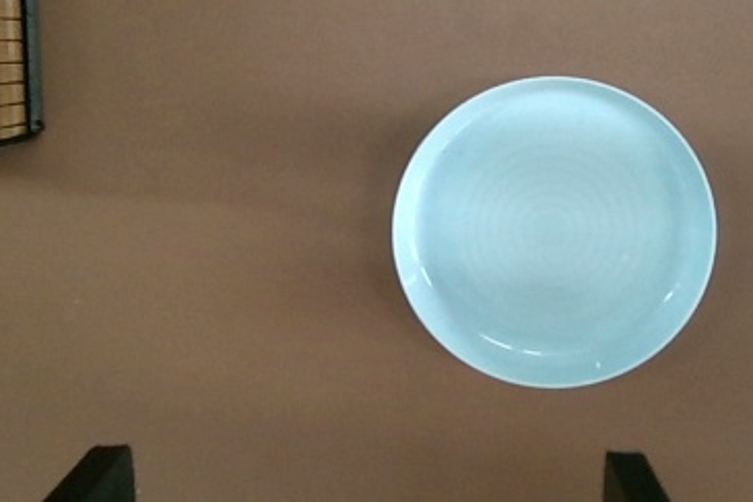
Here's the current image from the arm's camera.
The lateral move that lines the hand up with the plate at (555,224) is 8.8 cm to the right.
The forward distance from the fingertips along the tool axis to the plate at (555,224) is 31.1 cm.
